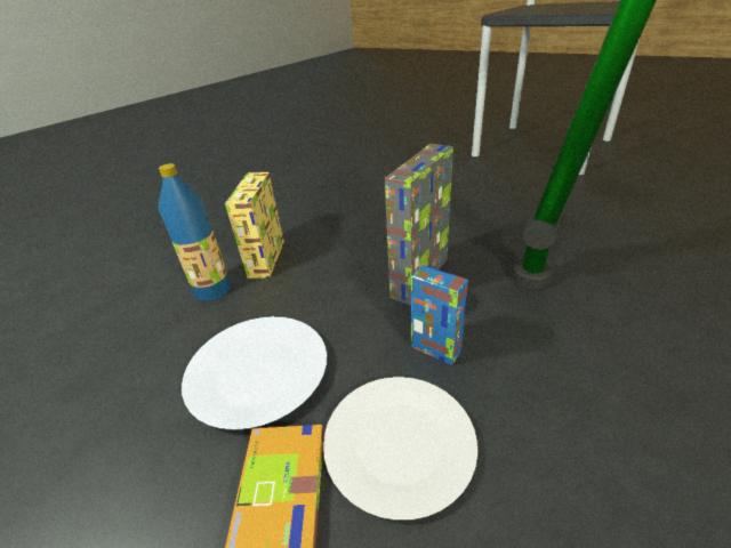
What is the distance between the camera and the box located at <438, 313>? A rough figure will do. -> 693 mm
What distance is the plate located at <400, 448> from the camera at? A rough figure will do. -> 616 mm
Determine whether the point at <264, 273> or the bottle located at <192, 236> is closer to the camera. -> The bottle located at <192, 236>
